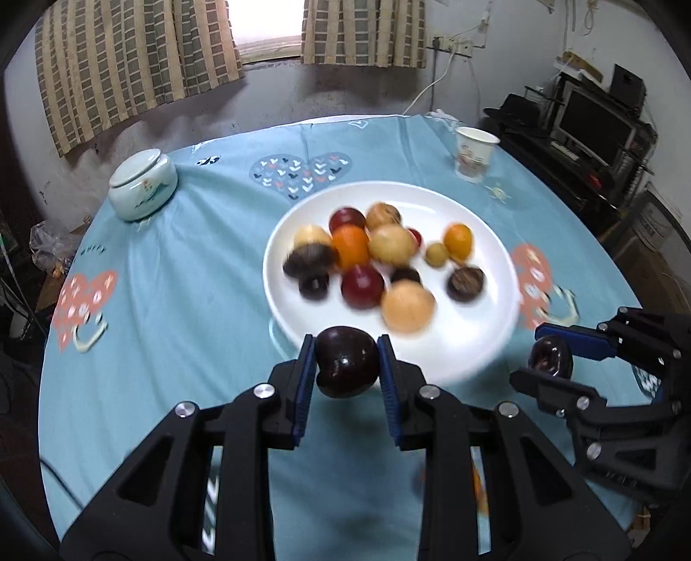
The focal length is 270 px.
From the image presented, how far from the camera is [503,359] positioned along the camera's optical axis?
0.212 meters

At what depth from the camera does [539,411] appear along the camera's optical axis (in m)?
0.175

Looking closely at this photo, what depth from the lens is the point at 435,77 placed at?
874 millimetres

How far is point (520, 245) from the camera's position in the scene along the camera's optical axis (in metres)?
0.305

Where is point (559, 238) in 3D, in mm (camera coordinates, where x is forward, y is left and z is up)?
(310, -330, 54)

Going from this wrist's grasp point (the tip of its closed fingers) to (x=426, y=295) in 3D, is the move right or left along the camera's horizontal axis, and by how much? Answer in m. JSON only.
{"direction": "right", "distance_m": 0.067}

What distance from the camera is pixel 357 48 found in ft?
2.082

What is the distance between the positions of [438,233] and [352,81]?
89.9cm

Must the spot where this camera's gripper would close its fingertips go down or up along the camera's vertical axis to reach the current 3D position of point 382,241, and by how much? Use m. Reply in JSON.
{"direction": "up", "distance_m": 0.064}

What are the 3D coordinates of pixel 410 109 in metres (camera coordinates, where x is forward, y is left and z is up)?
(0.981, -0.284, 0.718)

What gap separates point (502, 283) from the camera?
0.793 feet

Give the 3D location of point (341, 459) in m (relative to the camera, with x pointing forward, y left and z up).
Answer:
(0.166, 0.003, -0.142)

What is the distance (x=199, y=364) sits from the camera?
207 millimetres

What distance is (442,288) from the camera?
0.260 metres

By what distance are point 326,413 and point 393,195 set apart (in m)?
0.264

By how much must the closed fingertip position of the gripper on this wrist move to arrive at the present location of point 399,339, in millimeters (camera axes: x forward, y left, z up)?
(95, -47, -23)

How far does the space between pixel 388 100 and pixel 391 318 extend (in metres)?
1.072

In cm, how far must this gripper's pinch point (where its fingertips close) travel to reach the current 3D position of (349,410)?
9.6

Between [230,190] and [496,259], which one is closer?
[496,259]

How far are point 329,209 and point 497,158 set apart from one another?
382 millimetres

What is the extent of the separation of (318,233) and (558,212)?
1.352ft

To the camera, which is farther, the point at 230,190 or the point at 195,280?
the point at 230,190

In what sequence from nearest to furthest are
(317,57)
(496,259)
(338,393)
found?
(338,393) < (496,259) < (317,57)

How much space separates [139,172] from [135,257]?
0.465 feet

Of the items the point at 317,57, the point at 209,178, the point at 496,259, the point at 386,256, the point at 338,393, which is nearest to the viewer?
the point at 338,393

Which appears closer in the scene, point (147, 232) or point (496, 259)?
point (496, 259)

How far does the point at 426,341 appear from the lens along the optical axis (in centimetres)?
22.3
